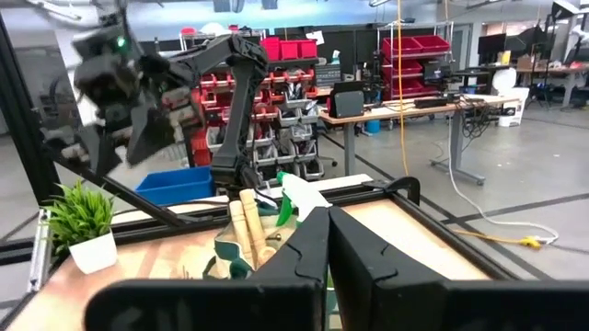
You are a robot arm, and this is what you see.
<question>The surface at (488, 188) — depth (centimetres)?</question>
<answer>266.2 centimetres from the camera.</answer>
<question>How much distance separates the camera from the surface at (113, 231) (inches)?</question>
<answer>26.3 inches or so.</answer>
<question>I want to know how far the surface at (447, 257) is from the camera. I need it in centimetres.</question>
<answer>That's 51.0 centimetres.</answer>
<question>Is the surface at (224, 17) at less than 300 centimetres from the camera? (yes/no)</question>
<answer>no</answer>
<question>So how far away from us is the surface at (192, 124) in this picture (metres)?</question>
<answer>0.391 metres or so.</answer>
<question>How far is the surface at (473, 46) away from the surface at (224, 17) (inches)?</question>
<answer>It comes to 166.7 inches.</answer>
